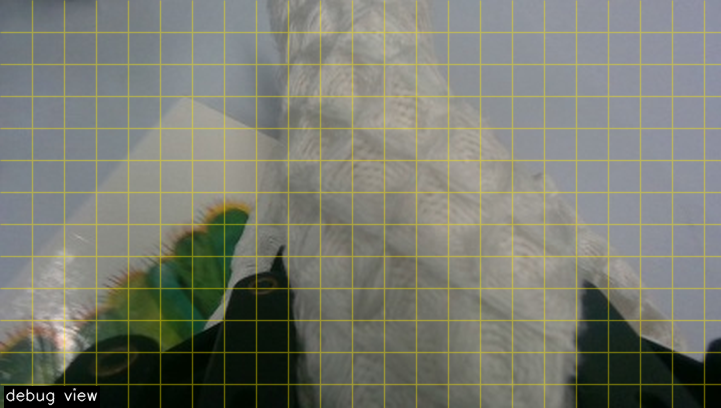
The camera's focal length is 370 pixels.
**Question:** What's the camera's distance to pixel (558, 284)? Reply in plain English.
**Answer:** Roughly 64 millimetres.

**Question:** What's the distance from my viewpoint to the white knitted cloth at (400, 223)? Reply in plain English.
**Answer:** It's 64 millimetres away.

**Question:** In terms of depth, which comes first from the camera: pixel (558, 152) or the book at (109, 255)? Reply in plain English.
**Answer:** It looks like the book at (109, 255) is nearer.

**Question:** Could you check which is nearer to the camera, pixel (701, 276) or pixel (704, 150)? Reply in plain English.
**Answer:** That's pixel (701, 276).

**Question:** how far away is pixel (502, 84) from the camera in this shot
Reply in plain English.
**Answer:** That's 160 millimetres.

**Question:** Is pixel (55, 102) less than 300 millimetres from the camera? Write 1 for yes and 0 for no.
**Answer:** 1

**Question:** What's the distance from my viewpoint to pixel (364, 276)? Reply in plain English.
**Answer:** I'd say 64 millimetres.

